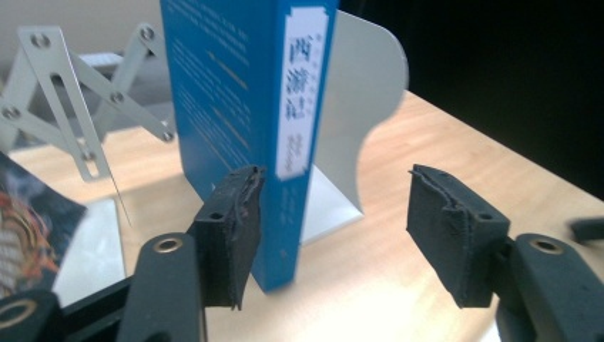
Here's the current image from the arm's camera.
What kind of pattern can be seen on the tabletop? The tabletop has a light wood-grain pattern.
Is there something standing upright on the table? Yes, a book is.
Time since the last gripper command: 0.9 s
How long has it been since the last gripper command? 0.9 s
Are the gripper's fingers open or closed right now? The gripper is open, with a wide gap between its fingers.
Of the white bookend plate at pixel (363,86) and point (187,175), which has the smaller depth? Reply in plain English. Closer: the white bookend plate at pixel (363,86)
